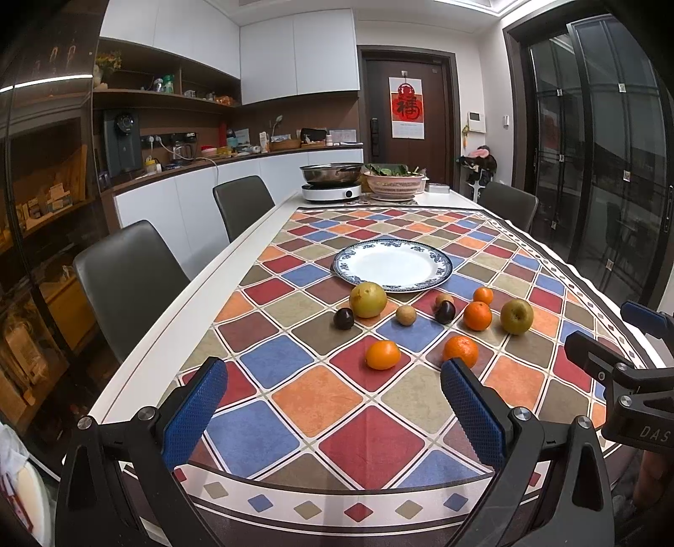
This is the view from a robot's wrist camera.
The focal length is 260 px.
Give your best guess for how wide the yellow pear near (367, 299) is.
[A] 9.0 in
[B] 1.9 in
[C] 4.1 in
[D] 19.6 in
B
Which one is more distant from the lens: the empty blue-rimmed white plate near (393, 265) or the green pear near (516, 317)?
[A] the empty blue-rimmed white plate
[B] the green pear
A
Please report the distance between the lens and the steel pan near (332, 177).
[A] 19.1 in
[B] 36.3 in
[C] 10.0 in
B
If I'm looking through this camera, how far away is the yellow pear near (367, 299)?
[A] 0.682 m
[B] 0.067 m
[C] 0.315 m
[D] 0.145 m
C
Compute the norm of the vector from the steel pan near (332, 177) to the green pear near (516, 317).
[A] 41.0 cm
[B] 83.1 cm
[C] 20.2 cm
B
